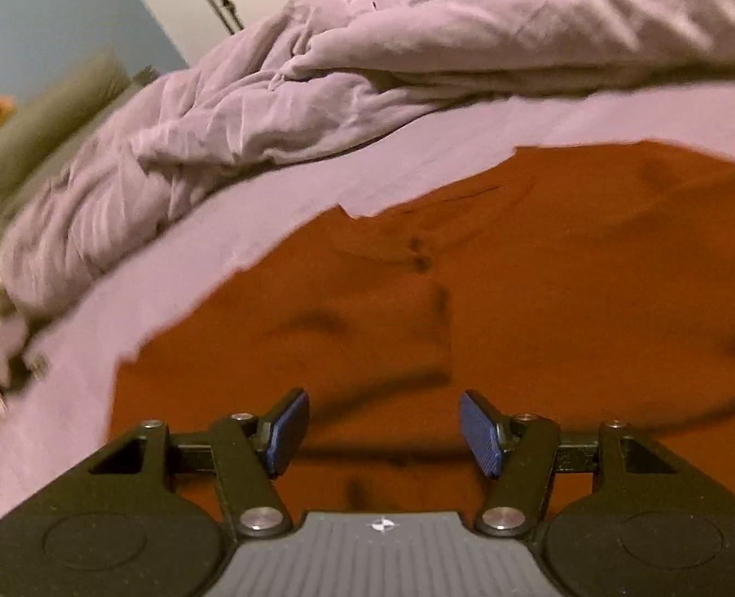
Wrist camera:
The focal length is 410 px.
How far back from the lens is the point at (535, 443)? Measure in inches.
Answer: 3.1 inches
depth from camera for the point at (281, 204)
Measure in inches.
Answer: 19.3 inches
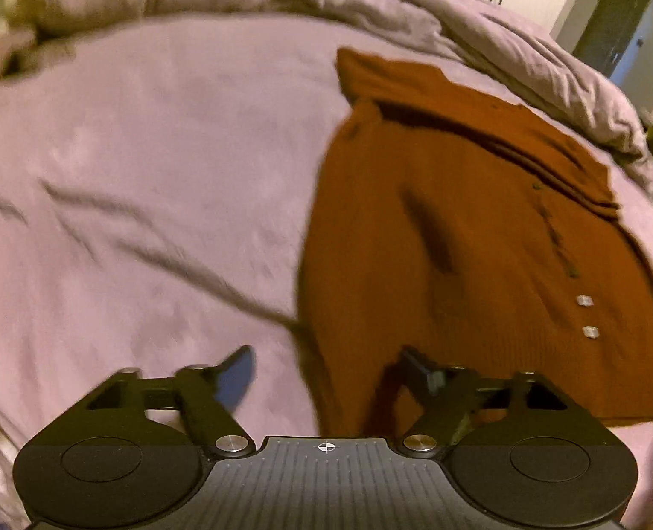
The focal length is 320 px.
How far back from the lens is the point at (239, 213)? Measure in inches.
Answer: 7.5 inches
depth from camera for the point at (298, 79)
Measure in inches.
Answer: 12.7 inches
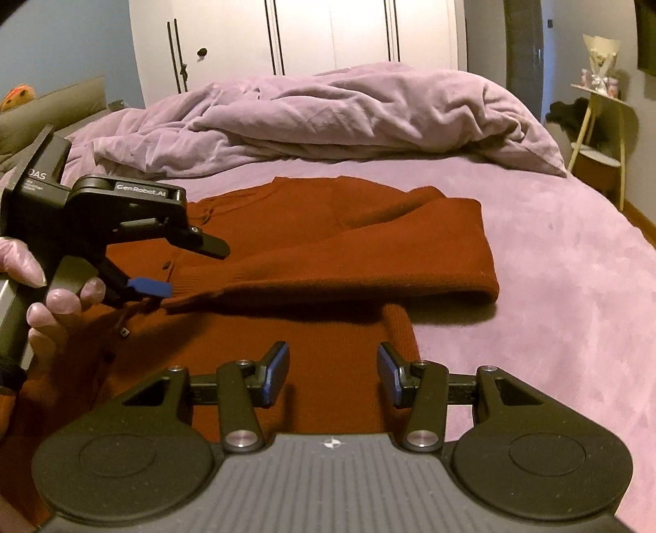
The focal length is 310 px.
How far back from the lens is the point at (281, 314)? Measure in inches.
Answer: 8.9 inches
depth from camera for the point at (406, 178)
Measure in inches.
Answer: 17.0 inches
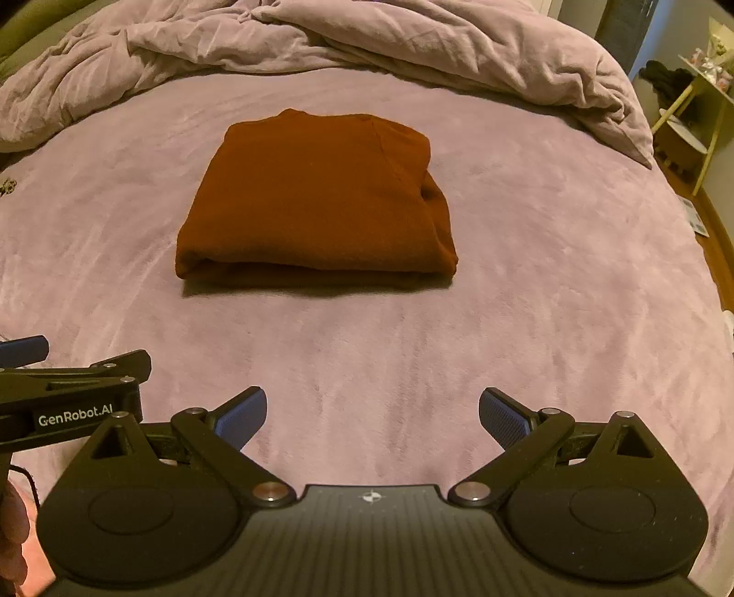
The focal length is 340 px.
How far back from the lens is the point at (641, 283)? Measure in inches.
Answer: 12.0 inches
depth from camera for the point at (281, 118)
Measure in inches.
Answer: 15.2 inches
